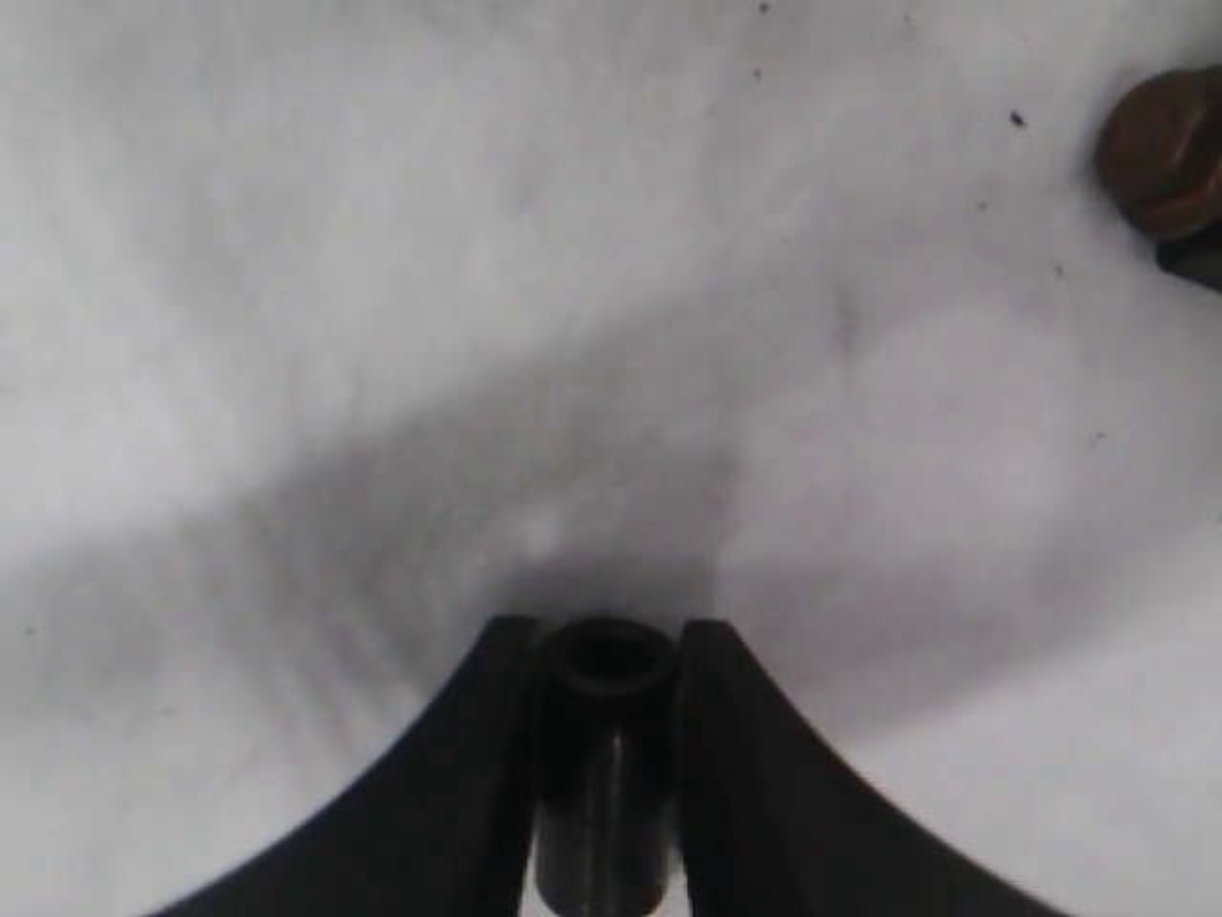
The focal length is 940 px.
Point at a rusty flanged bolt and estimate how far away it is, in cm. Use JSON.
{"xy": [1159, 142], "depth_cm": 10.1}
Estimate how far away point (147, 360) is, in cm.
10.1
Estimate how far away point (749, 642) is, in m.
0.123
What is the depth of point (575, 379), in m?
0.109
